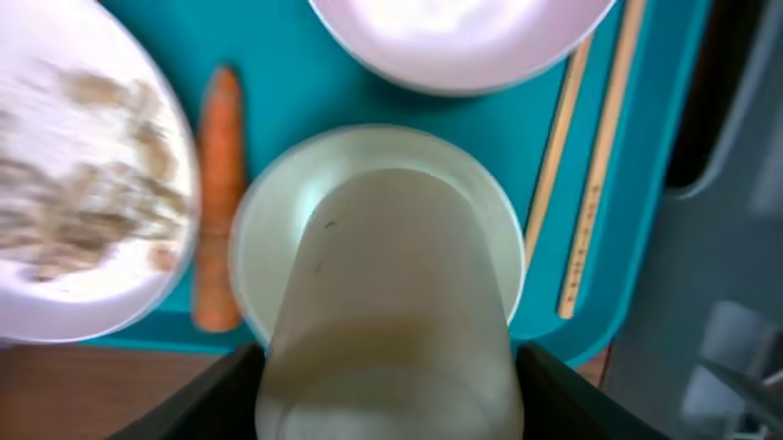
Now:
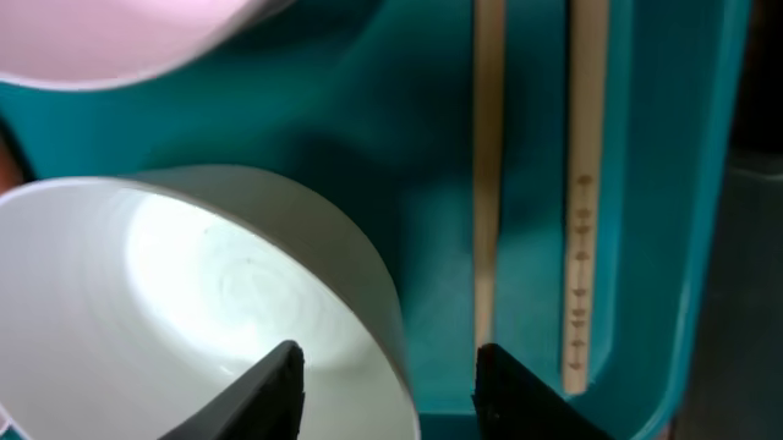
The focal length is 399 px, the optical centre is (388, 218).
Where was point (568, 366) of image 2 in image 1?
[566, 298]
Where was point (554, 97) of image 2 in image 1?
[585, 139]
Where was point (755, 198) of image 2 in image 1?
[669, 203]
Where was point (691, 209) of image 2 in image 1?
[642, 205]
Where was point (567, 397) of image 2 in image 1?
[557, 321]
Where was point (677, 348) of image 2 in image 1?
[626, 282]
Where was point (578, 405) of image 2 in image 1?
[562, 327]
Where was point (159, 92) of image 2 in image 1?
[361, 87]
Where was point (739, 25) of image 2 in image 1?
[671, 122]
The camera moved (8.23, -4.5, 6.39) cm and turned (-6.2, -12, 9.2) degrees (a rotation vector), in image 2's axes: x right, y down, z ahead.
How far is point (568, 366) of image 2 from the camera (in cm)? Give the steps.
Match in image 1: (566, 298)
Lens distortion: small
Corrected for the turn = (566, 298) rotated by (6.2, 12, -9.2) degrees = (684, 221)
Shift in y = 221 − 366 = -145 px
Pixels from centre = 221 − 218 = 3 px
Depth = (focal length × move down − pixels from centre × move ahead) ÷ shift = (399 × (-4.5) − 3 × 6.39) ÷ (-145) = (-1795.5 − 19.17) ÷ (-145) = -1814.67 ÷ (-145) = 12.5 cm
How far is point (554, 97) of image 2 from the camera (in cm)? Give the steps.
Match in image 1: (585, 139)
Lens distortion: small
Corrected for the turn = (585, 139) rotated by (6.2, 12, -9.2) degrees = (690, 34)
Shift in x = 690 − 554 = 136 px
Pixels from centre = 690 − 388 = 302 px
Depth = (focal length × move right − pixels from centre × move ahead) ÷ shift = (399 × 8.23 − 302 × 6.39) ÷ 136 = (3283.77 − 1929.78) ÷ 136 = 1353.99 ÷ 136 = 10.0 cm
